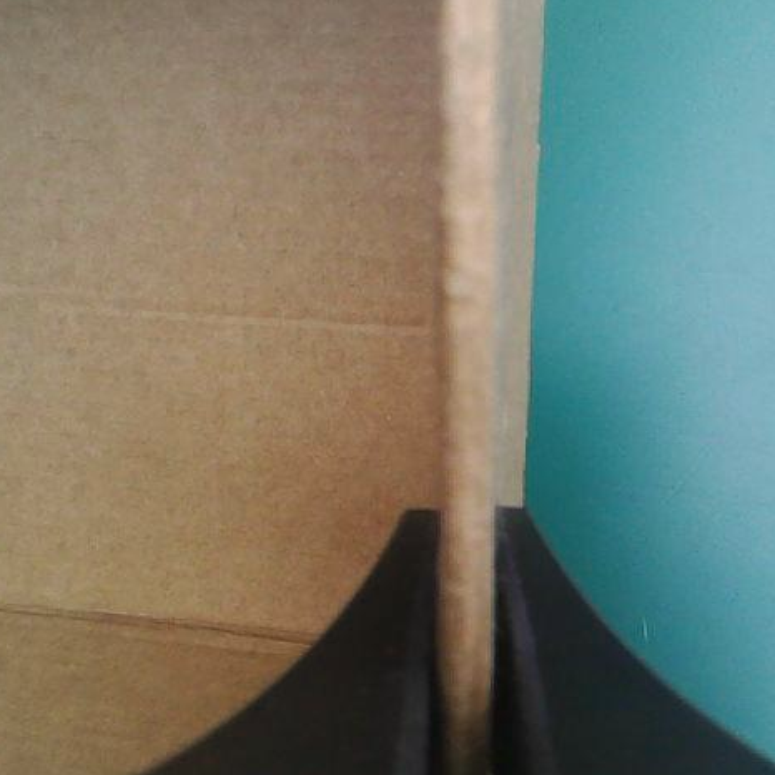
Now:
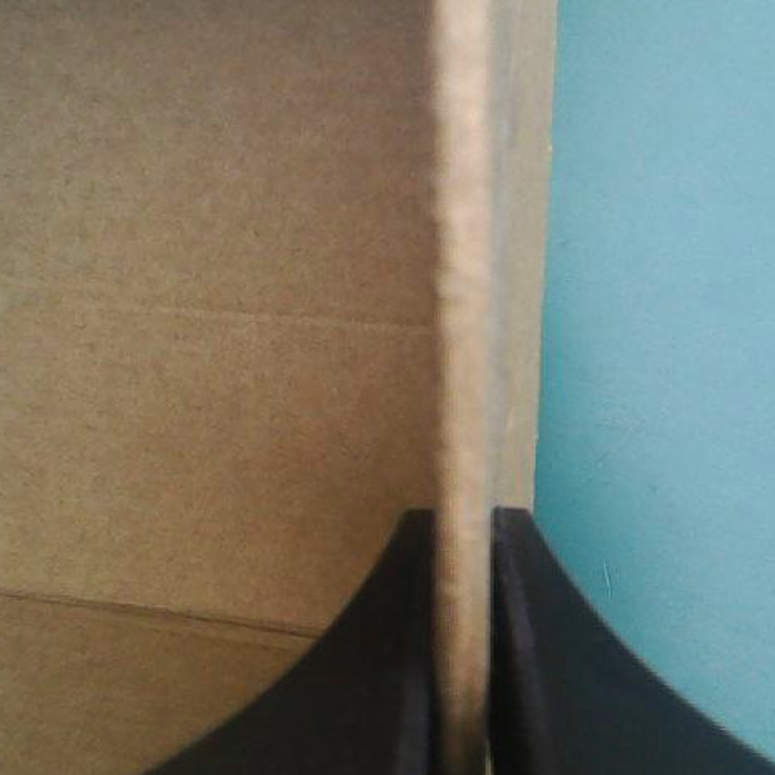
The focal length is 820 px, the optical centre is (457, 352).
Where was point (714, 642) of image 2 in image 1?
[751, 703]
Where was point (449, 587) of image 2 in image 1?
moved
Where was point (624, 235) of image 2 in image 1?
[678, 290]
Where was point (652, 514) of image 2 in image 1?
[694, 567]
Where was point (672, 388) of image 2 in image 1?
[720, 442]
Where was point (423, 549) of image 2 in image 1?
on the gripper
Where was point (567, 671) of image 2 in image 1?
on the gripper
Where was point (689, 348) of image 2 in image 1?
[738, 403]
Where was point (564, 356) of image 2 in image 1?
[614, 405]
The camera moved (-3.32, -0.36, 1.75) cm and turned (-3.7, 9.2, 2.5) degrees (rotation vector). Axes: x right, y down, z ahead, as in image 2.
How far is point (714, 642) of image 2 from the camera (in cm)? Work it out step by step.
In image 1: (751, 703)
Lens distortion: small
With the camera's turn undone = (751, 703) rotated by (3.7, -9.2, -2.5) degrees = (617, 619)
Disparity in x = 617 - 714 = -97 px
Pixels from centre = 617 - 457 = 160 px
Depth = (focal length · move right - pixels from centre · move ahead) / disparity = (820 · (-3.32) - 160 · 1.75) / (-97) = (-2722.4 - 280) / (-97) = -3002.4 / (-97) = 31.0 cm
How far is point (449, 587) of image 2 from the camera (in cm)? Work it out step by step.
In image 1: it moved, so can't triangulate
Depth by eye ≈ 9.9 cm
